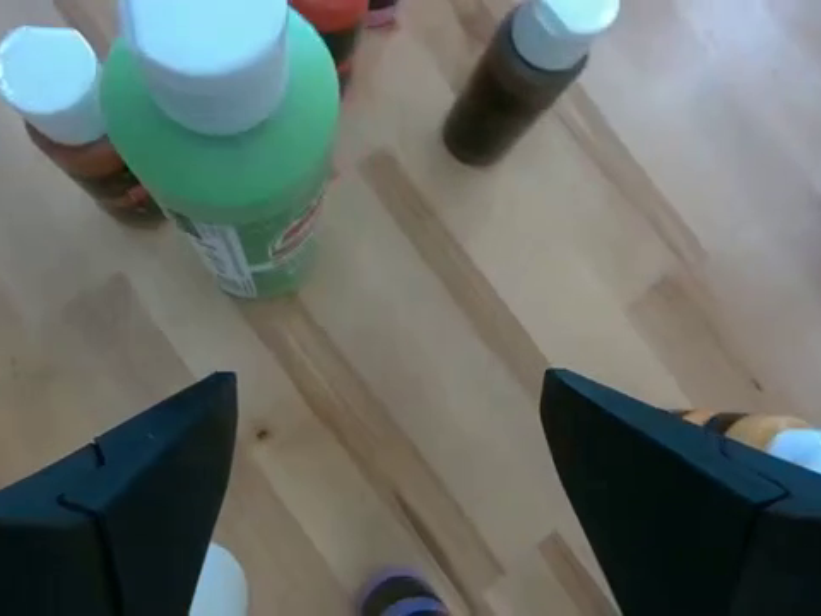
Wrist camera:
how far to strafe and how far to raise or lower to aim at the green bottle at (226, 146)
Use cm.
3.5 cm to the left, 4.6 cm up.

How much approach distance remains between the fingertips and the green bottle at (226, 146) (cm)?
1.6 cm.

